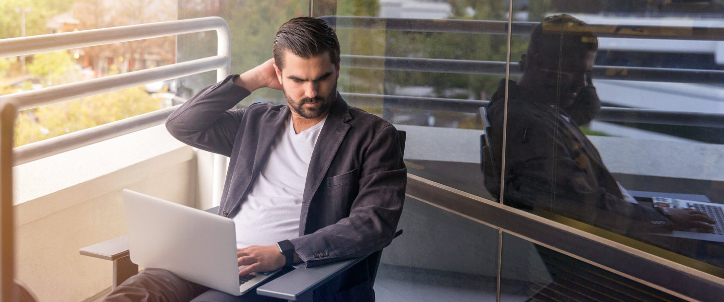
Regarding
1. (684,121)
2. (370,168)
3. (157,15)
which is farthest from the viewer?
(157,15)

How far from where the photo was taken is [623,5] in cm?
158

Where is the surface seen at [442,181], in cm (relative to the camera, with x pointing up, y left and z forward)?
(-13, -34, 234)

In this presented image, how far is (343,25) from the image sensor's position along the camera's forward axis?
2.90 metres

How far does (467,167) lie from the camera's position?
7.13 feet

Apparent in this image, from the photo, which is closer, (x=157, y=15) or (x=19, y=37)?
(x=19, y=37)

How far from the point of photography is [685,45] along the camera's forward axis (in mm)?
1474

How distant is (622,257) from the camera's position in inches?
65.9

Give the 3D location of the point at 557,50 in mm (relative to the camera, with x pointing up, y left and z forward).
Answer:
(327, -635, 1771)

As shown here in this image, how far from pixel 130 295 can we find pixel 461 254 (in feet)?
4.38

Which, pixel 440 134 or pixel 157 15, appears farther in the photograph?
pixel 157 15

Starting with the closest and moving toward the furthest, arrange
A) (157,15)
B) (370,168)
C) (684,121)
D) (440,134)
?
(684,121) → (370,168) → (440,134) → (157,15)

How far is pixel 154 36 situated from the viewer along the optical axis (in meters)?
2.30

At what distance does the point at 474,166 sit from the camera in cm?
214

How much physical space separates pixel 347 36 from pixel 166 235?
64.9 inches

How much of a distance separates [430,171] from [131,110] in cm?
1856

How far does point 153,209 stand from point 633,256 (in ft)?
4.64

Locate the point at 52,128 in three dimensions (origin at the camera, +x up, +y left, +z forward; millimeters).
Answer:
(736, 10177, 17922)

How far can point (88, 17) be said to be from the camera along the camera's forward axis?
21.9 meters

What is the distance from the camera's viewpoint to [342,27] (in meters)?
2.91

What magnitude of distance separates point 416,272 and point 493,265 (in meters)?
0.49

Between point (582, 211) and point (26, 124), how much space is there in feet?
65.1

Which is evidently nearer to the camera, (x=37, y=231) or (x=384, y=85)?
(x=37, y=231)
